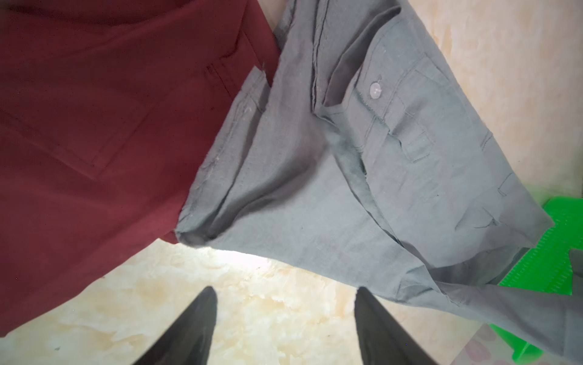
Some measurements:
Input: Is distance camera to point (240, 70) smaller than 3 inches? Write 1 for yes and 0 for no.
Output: 0
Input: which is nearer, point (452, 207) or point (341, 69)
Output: point (341, 69)
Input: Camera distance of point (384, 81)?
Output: about 6.9 inches
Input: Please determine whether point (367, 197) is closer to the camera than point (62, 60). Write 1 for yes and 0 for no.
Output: 0
